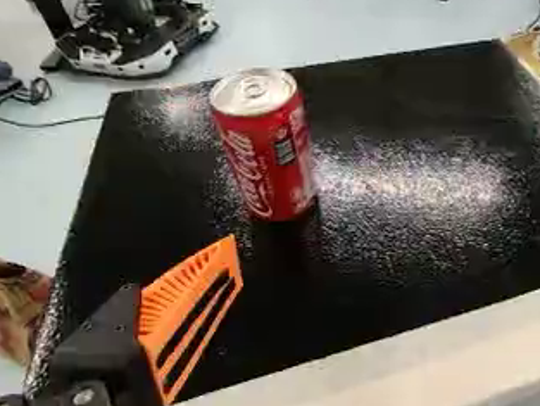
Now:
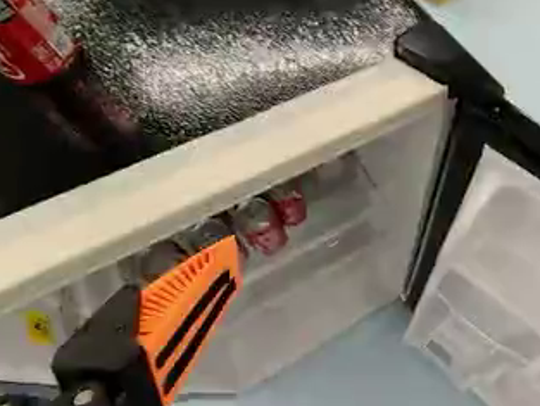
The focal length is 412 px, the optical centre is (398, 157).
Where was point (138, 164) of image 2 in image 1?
[383, 342]
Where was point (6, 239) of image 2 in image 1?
out of view
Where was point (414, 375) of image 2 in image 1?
out of view
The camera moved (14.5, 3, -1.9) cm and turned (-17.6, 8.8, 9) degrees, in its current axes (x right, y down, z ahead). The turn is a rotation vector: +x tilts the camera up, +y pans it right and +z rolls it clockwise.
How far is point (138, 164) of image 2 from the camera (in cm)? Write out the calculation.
Match in image 1: (383, 342)
Lens distortion: small
Corrected for the turn = (383, 342) rotated by (17.6, -8.8, -9) degrees = (340, 211)
Disparity in x = 340 - 138 = 202 px
Pixels from centre = 340 - 398 = -58 px
Depth = (focal length · move right - pixels from centre · move ahead) / disparity = (412 · 14.5 - (-58) · (-1.9)) / 202 = (5974 - 110.2) / 202 = 5863.8 / 202 = 29.0 cm
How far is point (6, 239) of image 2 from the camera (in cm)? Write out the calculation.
Match in image 1: out of view, so can't triangulate
Depth by eye ≈ 25.7 cm
